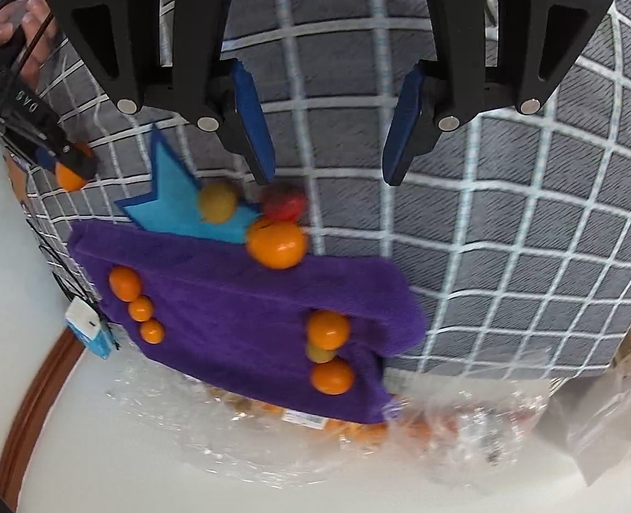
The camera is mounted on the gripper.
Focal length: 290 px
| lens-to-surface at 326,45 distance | 4.1 inches. |
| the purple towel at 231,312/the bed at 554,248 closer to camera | The bed. |
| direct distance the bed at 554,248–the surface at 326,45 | 6.8 inches. |
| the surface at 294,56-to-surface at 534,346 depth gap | 2.7 inches. |
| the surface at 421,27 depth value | 3.4 inches. |
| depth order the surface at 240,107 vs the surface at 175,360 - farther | The surface at 175,360. |
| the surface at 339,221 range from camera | 6.6 inches. |
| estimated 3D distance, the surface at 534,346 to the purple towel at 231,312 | 10.8 inches. |
